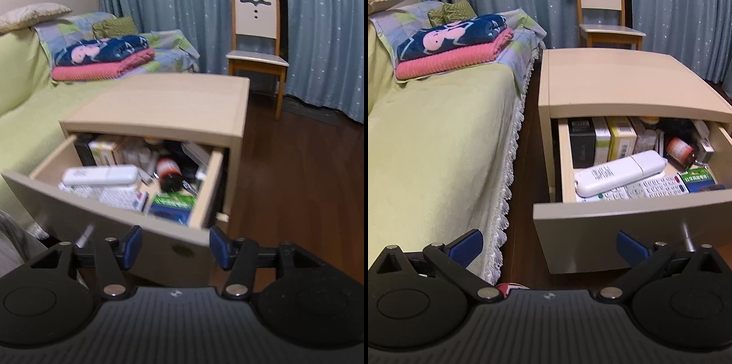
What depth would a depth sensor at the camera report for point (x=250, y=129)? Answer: 3.9 feet
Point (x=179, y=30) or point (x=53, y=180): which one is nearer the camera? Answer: point (x=53, y=180)
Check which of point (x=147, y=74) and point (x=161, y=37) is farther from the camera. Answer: point (x=161, y=37)
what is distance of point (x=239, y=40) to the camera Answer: 4.2 feet
